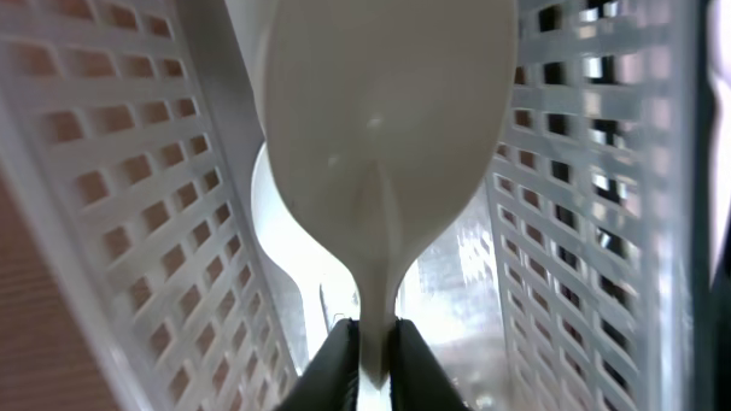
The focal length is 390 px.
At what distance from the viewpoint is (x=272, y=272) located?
6.87 inches

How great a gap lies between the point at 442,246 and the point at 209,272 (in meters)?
0.10

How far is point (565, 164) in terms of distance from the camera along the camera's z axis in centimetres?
11.0

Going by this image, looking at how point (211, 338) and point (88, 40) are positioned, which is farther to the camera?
point (211, 338)

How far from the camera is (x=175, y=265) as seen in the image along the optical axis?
0.11 metres

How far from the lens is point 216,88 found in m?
0.15

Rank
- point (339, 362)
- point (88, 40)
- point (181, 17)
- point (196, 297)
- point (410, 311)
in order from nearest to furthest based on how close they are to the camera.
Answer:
1. point (339, 362)
2. point (88, 40)
3. point (196, 297)
4. point (181, 17)
5. point (410, 311)

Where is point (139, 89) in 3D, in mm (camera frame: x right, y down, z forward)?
(-65, -33, 112)

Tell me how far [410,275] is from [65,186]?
0.13 metres

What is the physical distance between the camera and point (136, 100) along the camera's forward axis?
11.0cm

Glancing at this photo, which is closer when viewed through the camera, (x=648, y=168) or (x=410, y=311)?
(x=648, y=168)

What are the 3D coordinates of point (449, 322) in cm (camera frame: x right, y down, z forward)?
(4.0, 5.6, 18.6)

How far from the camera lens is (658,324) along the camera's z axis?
9.1 cm

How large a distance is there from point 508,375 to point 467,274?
64mm

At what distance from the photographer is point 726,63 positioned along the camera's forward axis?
0.15 m

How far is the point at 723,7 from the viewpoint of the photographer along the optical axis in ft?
0.46

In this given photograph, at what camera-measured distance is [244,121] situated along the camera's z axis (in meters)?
0.16

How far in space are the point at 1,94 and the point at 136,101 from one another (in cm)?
3.9

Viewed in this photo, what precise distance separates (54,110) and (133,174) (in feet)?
0.08

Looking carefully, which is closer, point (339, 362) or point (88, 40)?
point (339, 362)

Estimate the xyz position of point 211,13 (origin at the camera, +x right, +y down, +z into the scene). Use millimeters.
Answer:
(-57, -71, 144)

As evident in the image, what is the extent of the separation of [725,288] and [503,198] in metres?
0.13

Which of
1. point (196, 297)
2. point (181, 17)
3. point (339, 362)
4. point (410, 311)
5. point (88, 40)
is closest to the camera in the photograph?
point (339, 362)
